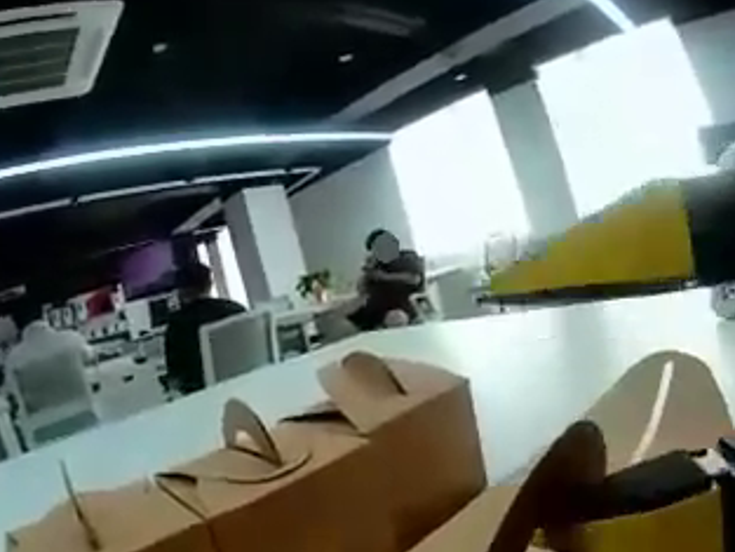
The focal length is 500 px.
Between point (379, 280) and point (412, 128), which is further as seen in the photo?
point (412, 128)

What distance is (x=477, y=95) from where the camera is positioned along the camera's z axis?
15.477 ft

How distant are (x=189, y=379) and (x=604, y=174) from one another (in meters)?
3.786

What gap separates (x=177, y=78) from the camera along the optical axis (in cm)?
310.8

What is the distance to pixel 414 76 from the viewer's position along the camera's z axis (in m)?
4.285

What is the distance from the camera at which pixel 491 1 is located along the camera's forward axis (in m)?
3.422

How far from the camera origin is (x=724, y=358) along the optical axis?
0.420m

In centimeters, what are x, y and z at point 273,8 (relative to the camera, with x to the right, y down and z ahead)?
(-52.9, -170.8, 277.3)

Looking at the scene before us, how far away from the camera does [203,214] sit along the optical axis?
558.0 cm

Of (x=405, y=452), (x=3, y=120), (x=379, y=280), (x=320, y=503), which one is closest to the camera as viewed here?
(x=320, y=503)

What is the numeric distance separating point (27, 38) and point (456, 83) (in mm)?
3943

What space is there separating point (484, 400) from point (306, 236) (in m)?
5.637

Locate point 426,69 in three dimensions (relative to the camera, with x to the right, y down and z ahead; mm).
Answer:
(567, -1871, 4210)

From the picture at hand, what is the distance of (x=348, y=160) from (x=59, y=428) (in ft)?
13.778

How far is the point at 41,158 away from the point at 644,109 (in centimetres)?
497.5

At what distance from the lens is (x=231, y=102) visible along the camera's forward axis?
12.550 feet

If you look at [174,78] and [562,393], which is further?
[174,78]

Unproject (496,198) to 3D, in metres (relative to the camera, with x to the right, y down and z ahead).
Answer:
(1.273, -0.773, 4.744)

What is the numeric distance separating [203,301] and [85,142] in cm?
206.5

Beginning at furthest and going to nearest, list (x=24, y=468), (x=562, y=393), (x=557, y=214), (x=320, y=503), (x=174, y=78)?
(x=557, y=214), (x=174, y=78), (x=24, y=468), (x=562, y=393), (x=320, y=503)

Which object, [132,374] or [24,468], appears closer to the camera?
[24,468]

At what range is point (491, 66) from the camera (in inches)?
177.33

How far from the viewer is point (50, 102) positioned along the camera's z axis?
2604mm
